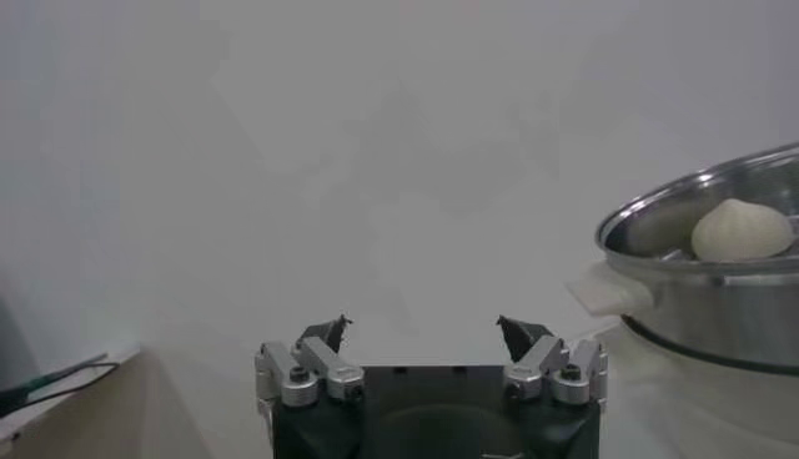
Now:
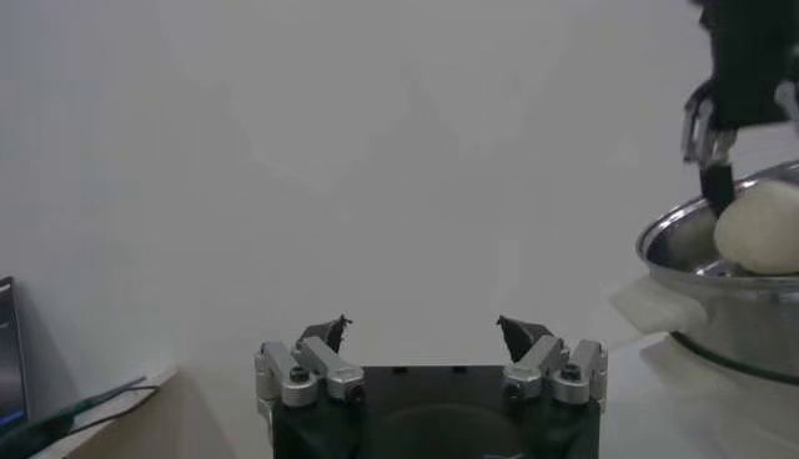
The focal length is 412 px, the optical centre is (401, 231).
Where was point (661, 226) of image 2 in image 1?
[621, 215]
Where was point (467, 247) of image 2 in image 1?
[438, 233]
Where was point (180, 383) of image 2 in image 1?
[143, 361]
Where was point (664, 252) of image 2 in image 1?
[623, 240]
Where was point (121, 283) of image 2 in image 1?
[86, 258]
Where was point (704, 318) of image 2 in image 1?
[650, 301]
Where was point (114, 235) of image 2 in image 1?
[79, 208]
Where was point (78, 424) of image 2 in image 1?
[32, 398]
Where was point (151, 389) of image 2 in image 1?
[112, 366]
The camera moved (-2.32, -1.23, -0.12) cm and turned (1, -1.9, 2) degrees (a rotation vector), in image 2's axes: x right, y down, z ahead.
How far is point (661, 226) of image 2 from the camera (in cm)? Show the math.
Same point in image 1: (621, 215)
Lens distortion: small
Corrected for the turn = (621, 215) rotated by (-1, 1.9, -2) degrees = (638, 214)
Parallax in x = 638 - 661 = -23 px
Pixels from centre = 638 - 401 = 237 px
Depth = (focal length · move right - pixels from centre · move ahead) / parallax = (412 · (-2.32) - 237 · (-0.12)) / (-23) = (-955.84 - (-28.44)) / (-23) = -927.4 / (-23) = 40.3 cm
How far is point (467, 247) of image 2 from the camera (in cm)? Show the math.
Same point in image 1: (438, 233)
Lens distortion: small
Corrected for the turn = (438, 233) rotated by (-1, 1.9, -2) degrees = (452, 239)
Parallax in x = 452 - 467 = -15 px
Pixels from centre = 452 - 401 = 51 px
Depth = (focal length · move right - pixels from centre · move ahead) / parallax = (412 · (-2.32) - 51 · (-0.12)) / (-15) = (-955.84 - (-6.12)) / (-15) = -949.72 / (-15) = 63.3 cm
